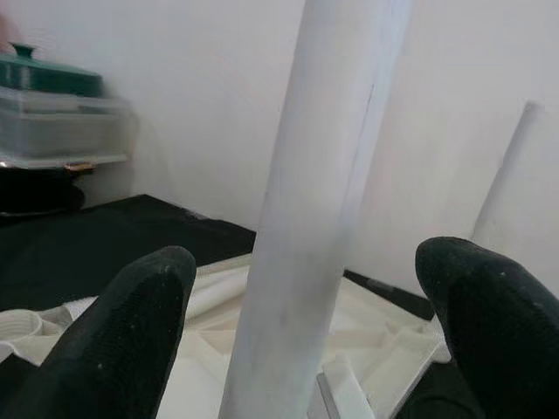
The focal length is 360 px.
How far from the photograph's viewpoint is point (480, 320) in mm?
73

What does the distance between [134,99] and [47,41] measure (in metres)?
0.28

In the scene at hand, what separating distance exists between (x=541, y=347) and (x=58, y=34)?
1088 mm

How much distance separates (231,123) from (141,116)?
9.09 inches

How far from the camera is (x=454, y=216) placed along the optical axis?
0.63 m

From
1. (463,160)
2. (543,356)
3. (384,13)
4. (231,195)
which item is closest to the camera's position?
(543,356)

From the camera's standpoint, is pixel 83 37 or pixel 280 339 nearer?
pixel 280 339

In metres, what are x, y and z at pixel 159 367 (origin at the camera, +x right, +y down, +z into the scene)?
(-0.025, 0.032, 0.072)

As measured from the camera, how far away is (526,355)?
65 millimetres

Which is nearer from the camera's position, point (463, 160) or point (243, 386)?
point (243, 386)

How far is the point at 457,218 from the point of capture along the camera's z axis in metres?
0.62

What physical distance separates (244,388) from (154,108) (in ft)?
2.72

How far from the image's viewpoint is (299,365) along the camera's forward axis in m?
0.11

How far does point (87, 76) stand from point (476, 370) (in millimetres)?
947

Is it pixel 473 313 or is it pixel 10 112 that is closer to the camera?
pixel 473 313

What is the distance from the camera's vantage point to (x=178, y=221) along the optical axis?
32.17 inches

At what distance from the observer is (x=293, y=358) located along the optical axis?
106mm

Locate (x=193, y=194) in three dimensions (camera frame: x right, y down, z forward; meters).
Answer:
(-0.214, -0.038, 0.845)

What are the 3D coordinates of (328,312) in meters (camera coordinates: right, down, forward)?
(0.014, 0.031, 0.109)

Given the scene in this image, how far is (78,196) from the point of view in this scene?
83.8 cm

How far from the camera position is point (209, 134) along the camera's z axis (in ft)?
2.65

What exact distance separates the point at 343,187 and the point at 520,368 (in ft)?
0.18

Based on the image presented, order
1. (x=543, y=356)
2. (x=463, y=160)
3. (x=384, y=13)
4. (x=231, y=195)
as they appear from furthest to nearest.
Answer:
(x=231, y=195) → (x=463, y=160) → (x=384, y=13) → (x=543, y=356)
